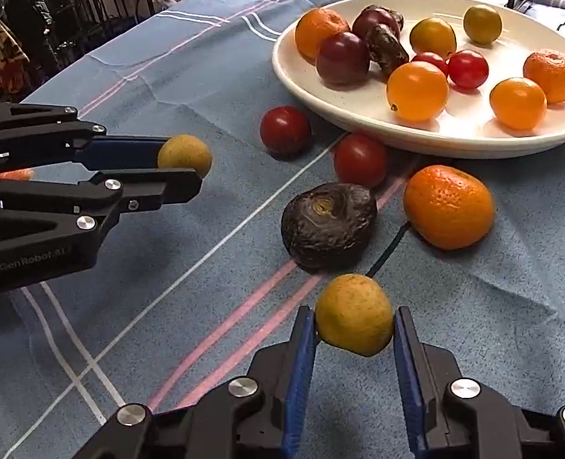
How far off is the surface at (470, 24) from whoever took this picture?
26.6 cm.
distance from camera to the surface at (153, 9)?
The depth is 185.5 cm.
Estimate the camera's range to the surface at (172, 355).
About 15.7 cm.
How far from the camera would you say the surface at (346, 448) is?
Approximately 12.0 cm.
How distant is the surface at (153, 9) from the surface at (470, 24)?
About 216.9 cm, straight-line.
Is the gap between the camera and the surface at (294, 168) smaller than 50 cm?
Yes.
